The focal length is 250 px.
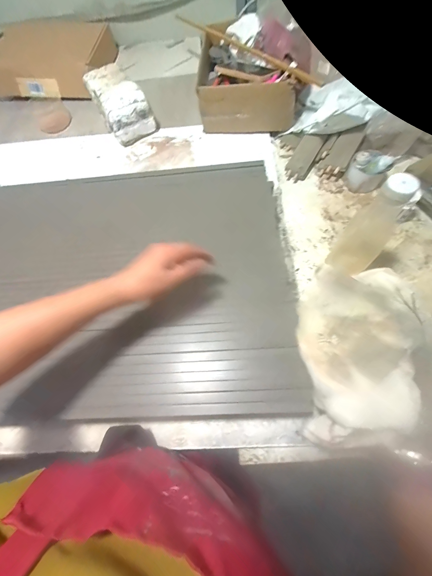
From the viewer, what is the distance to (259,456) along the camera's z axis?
40.3 cm

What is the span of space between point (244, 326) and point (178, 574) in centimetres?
29.9

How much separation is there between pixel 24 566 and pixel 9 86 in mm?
1400

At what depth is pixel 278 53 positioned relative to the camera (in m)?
0.636

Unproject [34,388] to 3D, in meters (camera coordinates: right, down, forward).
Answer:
(-0.298, 0.165, 0.408)

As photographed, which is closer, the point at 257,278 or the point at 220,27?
the point at 257,278

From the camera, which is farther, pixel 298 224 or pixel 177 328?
pixel 298 224

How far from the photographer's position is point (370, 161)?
0.596 m

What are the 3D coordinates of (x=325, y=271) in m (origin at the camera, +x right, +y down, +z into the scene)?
(0.173, -0.027, 0.394)

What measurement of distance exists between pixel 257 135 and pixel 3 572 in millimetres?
867

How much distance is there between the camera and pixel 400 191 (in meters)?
0.331

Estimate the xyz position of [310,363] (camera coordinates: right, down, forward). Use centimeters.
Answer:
(12.6, 10.0, 33.0)

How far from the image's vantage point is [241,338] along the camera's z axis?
41.4 centimetres

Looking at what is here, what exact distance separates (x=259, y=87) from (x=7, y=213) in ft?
2.230

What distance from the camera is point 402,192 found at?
1.082ft

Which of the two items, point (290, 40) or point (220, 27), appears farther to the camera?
point (220, 27)

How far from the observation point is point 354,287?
13.52 inches

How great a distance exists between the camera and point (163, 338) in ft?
1.374

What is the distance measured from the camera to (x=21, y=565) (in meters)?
0.146

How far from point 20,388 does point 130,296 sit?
0.881 feet

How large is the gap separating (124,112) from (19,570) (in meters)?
0.825

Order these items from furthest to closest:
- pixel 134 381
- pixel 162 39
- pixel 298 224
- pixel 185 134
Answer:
pixel 162 39 → pixel 185 134 → pixel 298 224 → pixel 134 381

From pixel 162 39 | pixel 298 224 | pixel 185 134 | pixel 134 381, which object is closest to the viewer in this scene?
pixel 134 381
